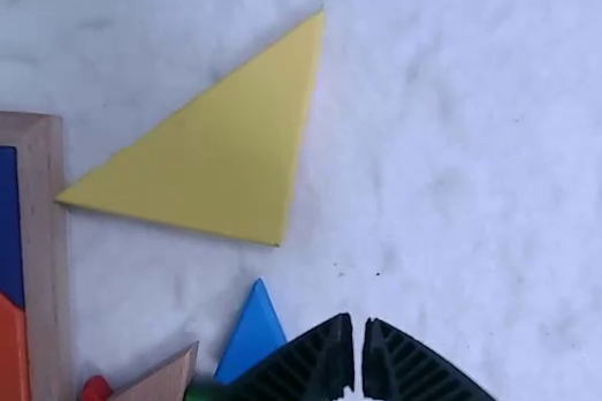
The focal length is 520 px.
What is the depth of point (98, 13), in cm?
15.5
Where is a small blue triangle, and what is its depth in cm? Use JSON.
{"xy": [260, 325], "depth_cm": 16.6}
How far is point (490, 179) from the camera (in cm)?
16.2
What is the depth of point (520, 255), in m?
0.166
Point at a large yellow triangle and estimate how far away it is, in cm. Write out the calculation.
Pixel: (212, 164)
Edges: (188, 102), (283, 237)
Apparent size = √((283 − 188)² + (237 − 102)²) = 165 px
Real size ≈ 4.7 cm
Depth = focal length × real size / apparent size = 520 × 4.7 / 165 = 14.8 cm
